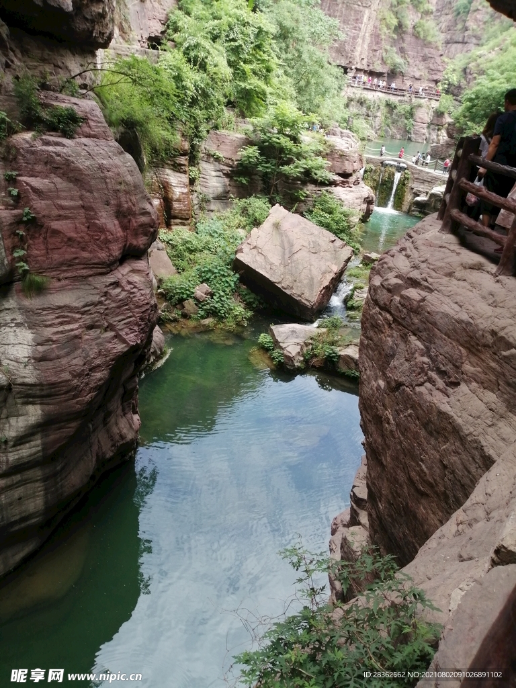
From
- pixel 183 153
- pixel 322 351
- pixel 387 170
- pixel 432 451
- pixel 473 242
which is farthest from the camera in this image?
pixel 387 170

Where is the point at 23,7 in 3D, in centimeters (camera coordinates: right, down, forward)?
(-277, -398, 546)

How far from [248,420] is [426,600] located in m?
6.61

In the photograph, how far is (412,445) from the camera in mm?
3965

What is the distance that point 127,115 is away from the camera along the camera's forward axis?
23.7ft

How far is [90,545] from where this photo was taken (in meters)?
6.03

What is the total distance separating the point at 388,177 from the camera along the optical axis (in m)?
23.2

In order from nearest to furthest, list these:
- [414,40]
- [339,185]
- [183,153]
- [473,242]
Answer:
1. [473,242]
2. [183,153]
3. [339,185]
4. [414,40]

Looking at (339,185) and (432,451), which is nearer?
(432,451)

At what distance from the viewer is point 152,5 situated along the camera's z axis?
1471cm

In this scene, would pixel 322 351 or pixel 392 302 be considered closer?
pixel 392 302

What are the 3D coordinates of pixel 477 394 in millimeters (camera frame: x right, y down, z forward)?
(1629, 372, 3422)

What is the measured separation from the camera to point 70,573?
18.3 feet

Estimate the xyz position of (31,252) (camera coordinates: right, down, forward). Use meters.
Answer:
(-2.43, -0.97, 4.93)

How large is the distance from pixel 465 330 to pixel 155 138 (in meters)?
7.12

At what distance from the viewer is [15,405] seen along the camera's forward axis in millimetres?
4648

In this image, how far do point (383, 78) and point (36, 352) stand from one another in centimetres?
5096

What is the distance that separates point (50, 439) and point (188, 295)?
23.1ft

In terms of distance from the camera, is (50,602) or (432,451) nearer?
(432,451)

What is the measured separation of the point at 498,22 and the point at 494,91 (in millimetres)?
28601

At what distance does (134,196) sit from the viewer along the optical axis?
5738 millimetres

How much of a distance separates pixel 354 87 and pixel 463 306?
44657 mm

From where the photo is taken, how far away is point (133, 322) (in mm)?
5781
